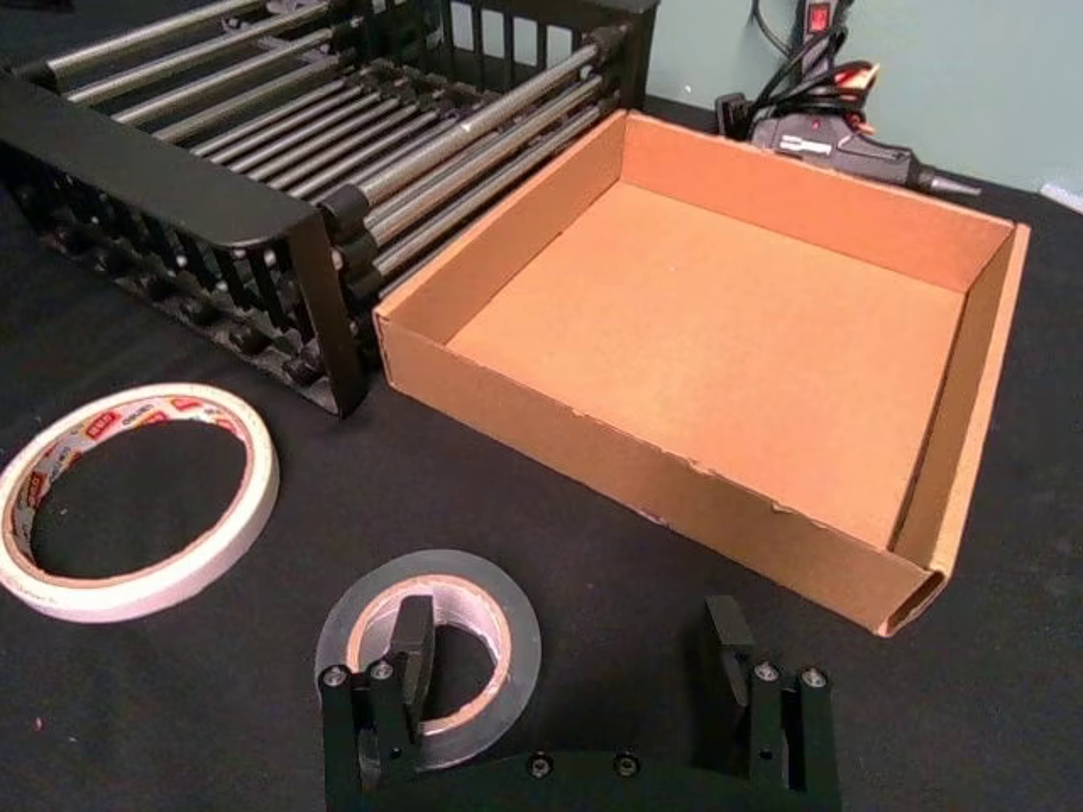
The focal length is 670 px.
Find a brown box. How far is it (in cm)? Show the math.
Pixel: (560, 440)
Edges: (419, 272), (983, 440)
Span in the image = sqrt((983 - 419)^2 + (440 - 272)^2) = 588 px
True span: about 20.4 cm
Distance = focal length * true span / span in the image = 670 * 20.4 / 588 = 23.2 cm
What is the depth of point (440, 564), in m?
0.204
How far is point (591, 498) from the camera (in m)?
0.238
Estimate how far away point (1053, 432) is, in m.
0.261
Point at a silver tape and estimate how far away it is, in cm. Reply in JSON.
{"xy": [515, 611], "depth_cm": 19.5}
